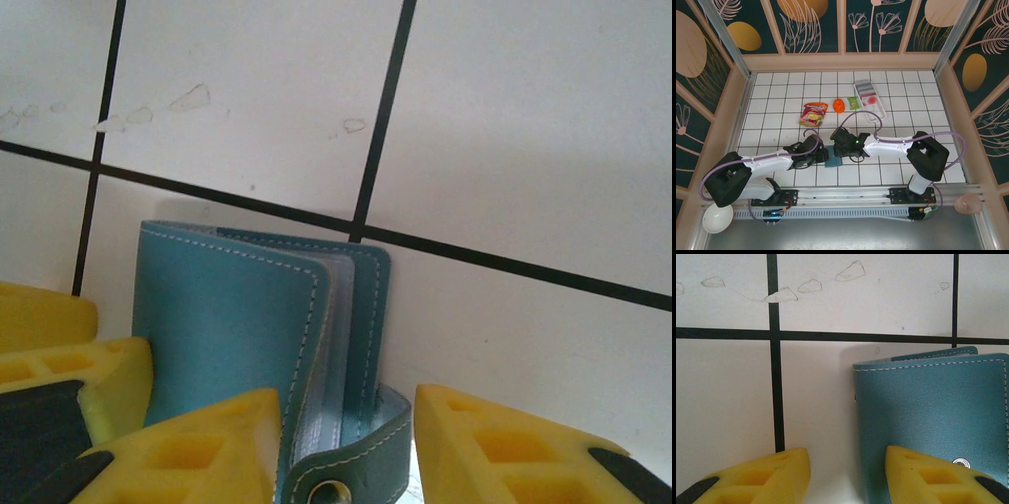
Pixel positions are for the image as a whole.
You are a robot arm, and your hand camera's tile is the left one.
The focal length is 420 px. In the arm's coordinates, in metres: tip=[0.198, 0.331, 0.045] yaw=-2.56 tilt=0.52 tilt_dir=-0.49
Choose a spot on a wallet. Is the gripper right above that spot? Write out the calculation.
Wallet: pixel (224, 336)
Going straight down, the gripper lands at: (369, 375)
Gap right in the picture: about -0.037 m
Gap up in the picture: about 0.013 m
Picture right, in the arm's axes = (cos(yaw), sin(yaw)) = (cos(-2.56), sin(-2.56)) = (-0.836, -0.549)
Picture up, in the arm's axes = (-sin(yaw), cos(yaw)) = (0.549, -0.836)
Move = gap right * picture right + gap up * picture up = -0.037 * (-0.836, -0.549) + 0.013 * (0.549, -0.836) = (0.038, 0.009) m
Goal = tip + move = (0.198, 0.331) + (0.038, 0.009) = (0.236, 0.340) m
Length of the move = sqrt(0.038^2 + 0.009^2) = 0.039 m
Lined up (within 0.02 m)? 0.039 >= 0.02, so no
